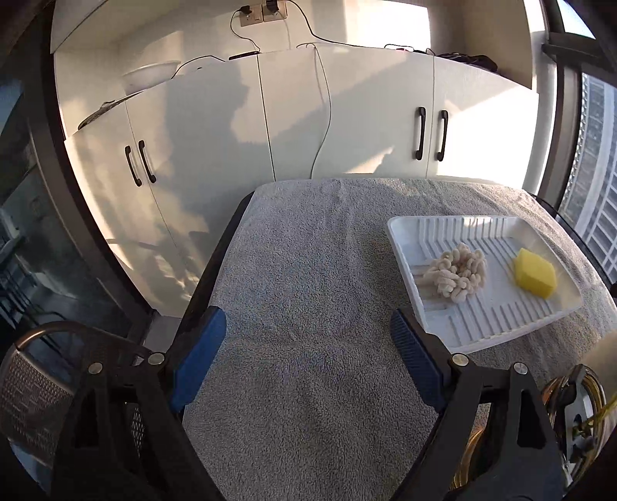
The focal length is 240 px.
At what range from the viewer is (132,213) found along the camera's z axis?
0.641m

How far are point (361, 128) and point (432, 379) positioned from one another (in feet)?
1.703

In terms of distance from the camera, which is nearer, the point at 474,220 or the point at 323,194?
the point at 474,220

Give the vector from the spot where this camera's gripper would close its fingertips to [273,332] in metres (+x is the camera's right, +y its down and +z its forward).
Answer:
(-0.032, 0.049, 0.090)

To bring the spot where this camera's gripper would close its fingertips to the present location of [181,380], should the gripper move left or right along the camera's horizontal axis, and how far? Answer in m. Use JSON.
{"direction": "left", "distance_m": 0.042}

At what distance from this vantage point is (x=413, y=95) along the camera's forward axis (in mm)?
410

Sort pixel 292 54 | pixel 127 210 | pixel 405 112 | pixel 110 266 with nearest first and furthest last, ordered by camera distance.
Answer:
pixel 292 54 → pixel 405 112 → pixel 127 210 → pixel 110 266

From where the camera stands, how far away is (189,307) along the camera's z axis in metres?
0.255

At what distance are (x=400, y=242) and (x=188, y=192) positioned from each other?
22.03 inches

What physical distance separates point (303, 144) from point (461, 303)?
0.452 meters

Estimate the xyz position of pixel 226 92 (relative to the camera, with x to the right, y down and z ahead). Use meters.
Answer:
(-0.178, -0.341, 0.428)

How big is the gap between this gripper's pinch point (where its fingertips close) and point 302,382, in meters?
0.093

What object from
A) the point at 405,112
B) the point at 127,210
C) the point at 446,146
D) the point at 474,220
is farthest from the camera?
the point at 127,210

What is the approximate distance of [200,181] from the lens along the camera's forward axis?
0.573 metres

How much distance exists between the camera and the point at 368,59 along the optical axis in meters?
0.370

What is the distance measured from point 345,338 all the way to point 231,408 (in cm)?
12.2

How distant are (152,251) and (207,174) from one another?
422mm

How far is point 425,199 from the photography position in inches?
15.46

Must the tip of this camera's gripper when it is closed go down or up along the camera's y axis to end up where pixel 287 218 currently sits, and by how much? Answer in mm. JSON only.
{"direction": "up", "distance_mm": 78}

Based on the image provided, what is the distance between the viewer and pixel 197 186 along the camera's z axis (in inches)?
22.97

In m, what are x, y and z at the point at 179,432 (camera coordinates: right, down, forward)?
(-0.032, 0.047, 0.040)

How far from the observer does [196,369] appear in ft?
0.245

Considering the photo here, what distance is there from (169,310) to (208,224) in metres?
0.647

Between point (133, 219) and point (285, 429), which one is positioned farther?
point (133, 219)

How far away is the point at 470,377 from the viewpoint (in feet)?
0.185

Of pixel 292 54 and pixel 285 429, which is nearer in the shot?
pixel 285 429

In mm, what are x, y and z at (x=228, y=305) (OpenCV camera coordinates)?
(-85, 65, 247)
